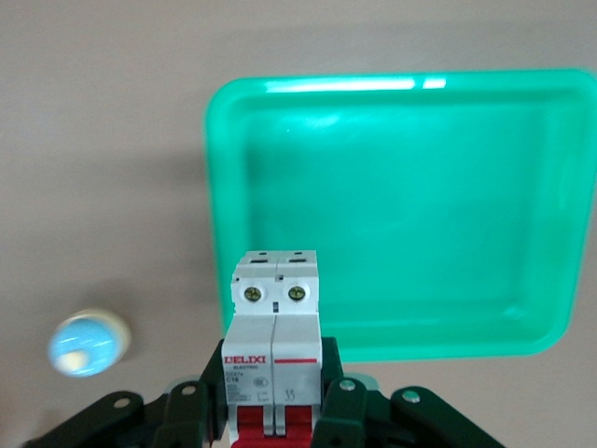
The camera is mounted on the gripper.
### What's the camera's distance to point 191,413? (Unit: m) Reply in plain English.
0.103m.

### Which one is deeper in the image, point 444,194 or point 247,421? Reply in plain English.
That would be point 444,194.

### Which is farther from the spot the photo was taken from, point 356,322 or point 408,39? Reply in plain English.
Point 356,322, it's more distant.

### Point 440,269 closer than 0.2m to the lens? True or false?
false

### depth from camera for point 555,309
(Unit: m) Reply in plain English.
Approximately 0.348m.

